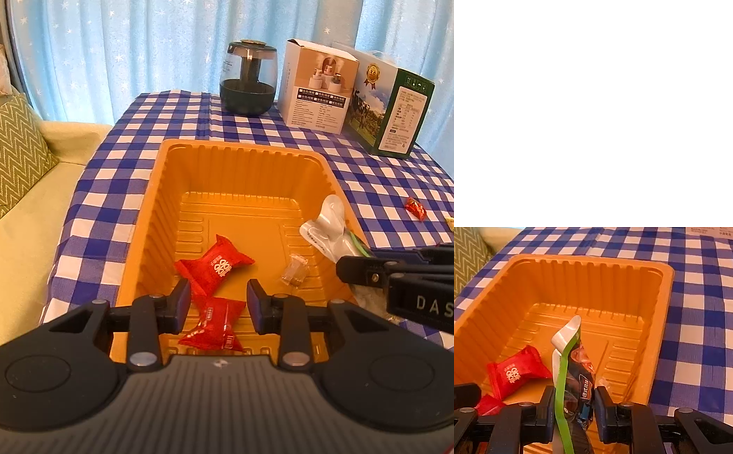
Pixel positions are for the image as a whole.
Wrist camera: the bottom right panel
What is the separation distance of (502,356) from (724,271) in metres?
0.343

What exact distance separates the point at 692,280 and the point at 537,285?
0.724 feet

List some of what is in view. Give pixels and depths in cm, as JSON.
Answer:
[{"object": "green-and-white snack pouch", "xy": [567, 367], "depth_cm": 14.2}, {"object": "orange tray", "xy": [662, 309], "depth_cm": 24.5}]

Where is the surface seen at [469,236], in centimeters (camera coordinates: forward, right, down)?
(102.9, -54.5, -45.6)

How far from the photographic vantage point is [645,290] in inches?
12.12

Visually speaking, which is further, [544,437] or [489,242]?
[489,242]

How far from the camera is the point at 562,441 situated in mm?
119

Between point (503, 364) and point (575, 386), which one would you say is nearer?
point (575, 386)

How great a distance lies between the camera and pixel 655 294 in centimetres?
29.3

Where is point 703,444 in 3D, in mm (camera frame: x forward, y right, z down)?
(68, 31, 30)

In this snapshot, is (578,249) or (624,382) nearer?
(624,382)

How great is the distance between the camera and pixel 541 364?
0.279m

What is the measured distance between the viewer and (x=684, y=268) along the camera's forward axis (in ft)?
1.271

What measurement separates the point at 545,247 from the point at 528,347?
0.276 meters

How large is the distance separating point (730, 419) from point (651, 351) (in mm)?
108

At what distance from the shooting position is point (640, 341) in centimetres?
30.2

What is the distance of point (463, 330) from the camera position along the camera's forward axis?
26.9 cm

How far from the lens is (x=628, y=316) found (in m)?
0.333
